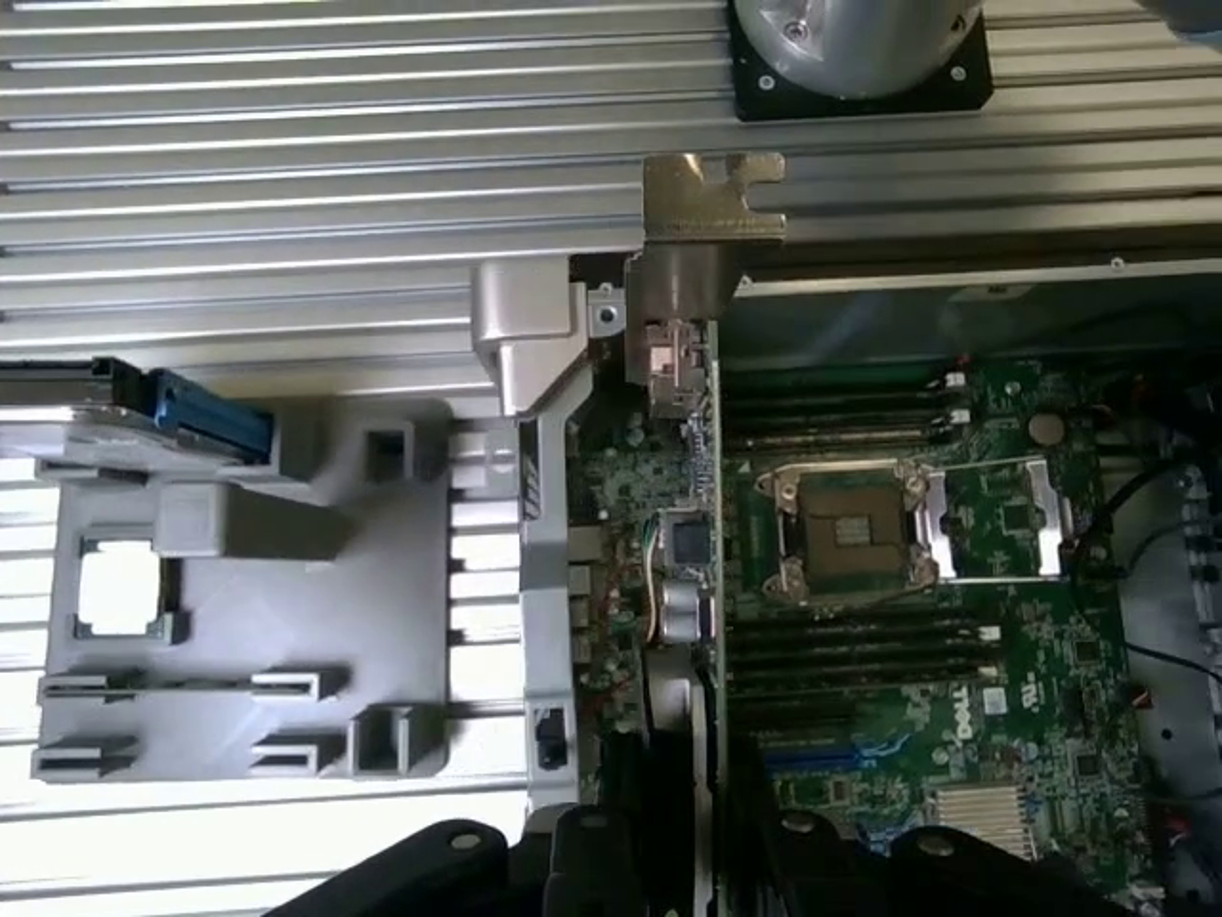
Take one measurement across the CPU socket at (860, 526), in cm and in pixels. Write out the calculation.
Actual size ≈ 7.7 cm
Endpoints: (779, 535), (920, 520)
Size in pixels = sqrt((920 - 779)^2 + (535 - 520)^2) = 142 px
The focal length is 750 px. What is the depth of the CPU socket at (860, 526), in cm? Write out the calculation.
Depth = focal length * actual size / size in pixels = 750 * 7.7 / 142 = 40.7 cm
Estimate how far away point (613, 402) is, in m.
0.418
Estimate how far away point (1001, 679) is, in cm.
39.9
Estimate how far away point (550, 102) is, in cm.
46.6
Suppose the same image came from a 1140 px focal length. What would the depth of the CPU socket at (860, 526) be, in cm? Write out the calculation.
Depth = focal length * actual size / size in pixels = 1140 * 7.7 / 142 = 61.8 cm
